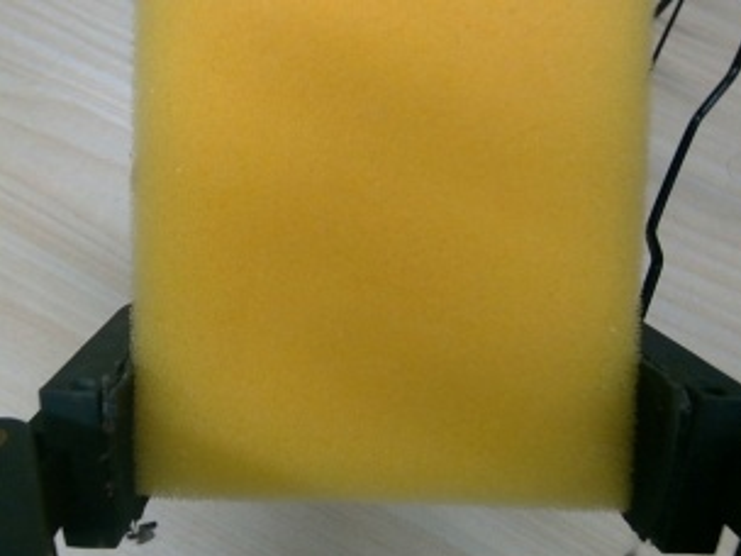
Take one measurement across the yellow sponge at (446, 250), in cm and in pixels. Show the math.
Real size ≈ 7.0 cm
Edges: (136, 246), (638, 254)
Size in pixels = √((638 − 136)² + (254 − 246)²) = 502 px
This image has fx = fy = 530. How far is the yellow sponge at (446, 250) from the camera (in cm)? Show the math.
Depth = focal length × real size ÷ size in pixels = 530 × 7.0 ÷ 502 = 7.4 cm
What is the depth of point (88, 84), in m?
0.227
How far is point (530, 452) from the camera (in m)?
0.074
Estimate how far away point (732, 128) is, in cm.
23.1
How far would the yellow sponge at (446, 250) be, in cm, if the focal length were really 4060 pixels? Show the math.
Depth = focal length × real size ÷ size in pixels = 4060 × 7.0 ÷ 502 = 56.6 cm
